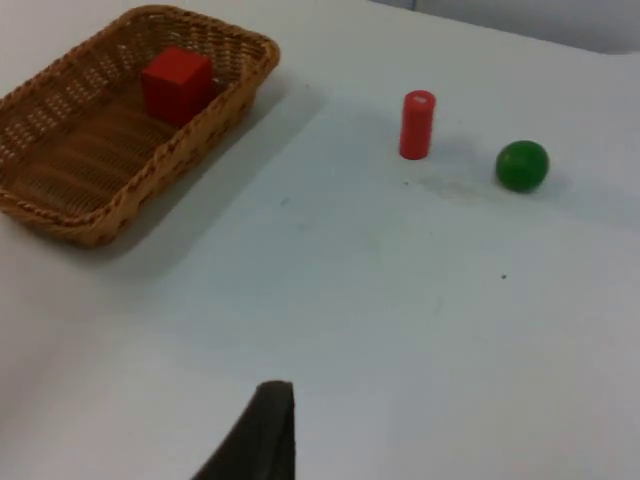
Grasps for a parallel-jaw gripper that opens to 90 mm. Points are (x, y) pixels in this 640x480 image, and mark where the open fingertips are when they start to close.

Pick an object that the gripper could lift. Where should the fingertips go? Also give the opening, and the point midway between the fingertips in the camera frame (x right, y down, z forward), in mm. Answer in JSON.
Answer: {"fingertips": [[478, 182], [560, 170]], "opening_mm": 75, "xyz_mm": [178, -72, 544]}

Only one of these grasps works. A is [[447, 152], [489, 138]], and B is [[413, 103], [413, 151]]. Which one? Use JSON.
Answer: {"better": "B", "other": "misses"}

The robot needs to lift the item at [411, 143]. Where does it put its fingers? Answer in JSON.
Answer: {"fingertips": [[389, 125], [444, 128]]}

